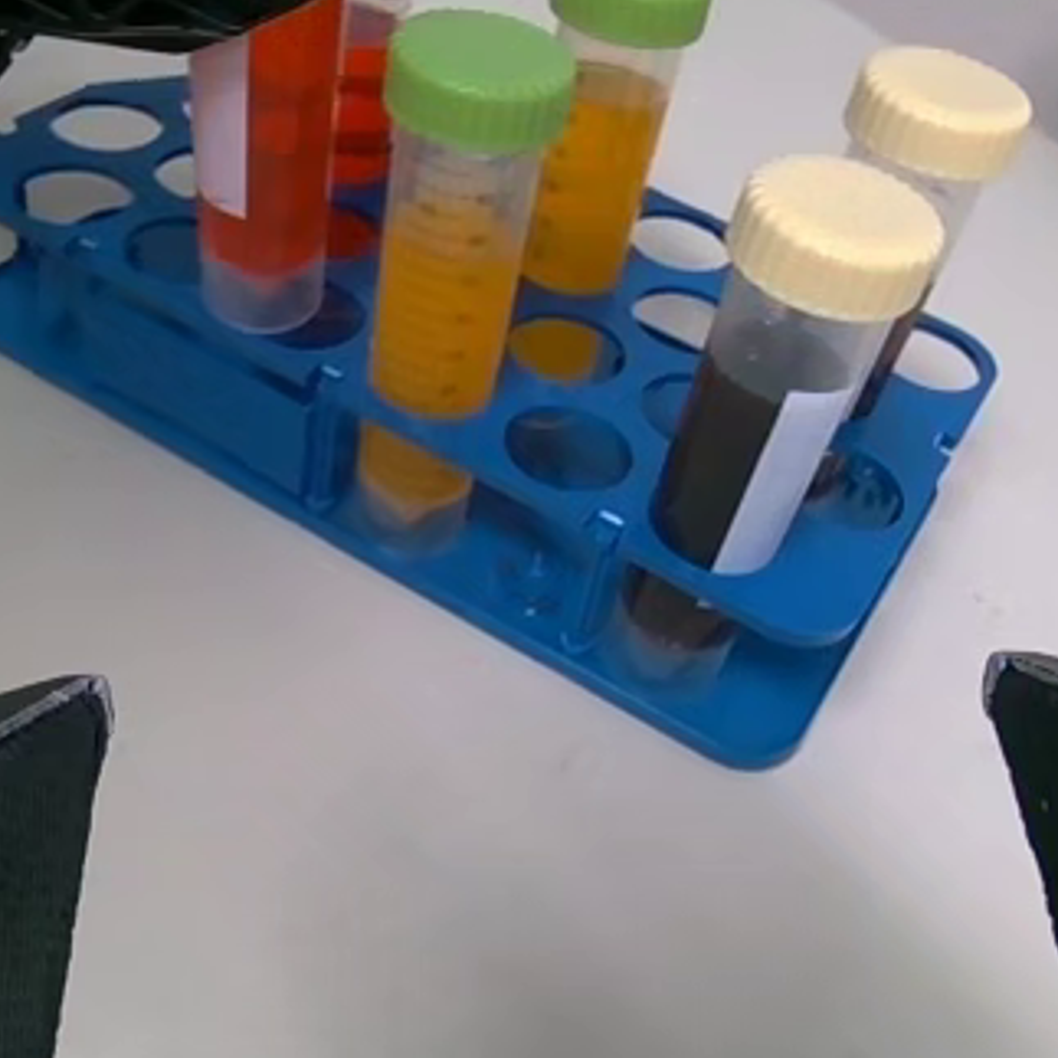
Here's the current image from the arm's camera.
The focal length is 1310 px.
[INFO] width (the cream cap at (x=833, y=237)): 3 centimetres
[INFO] the cream cap at (x=833, y=237) camera range: 21 centimetres
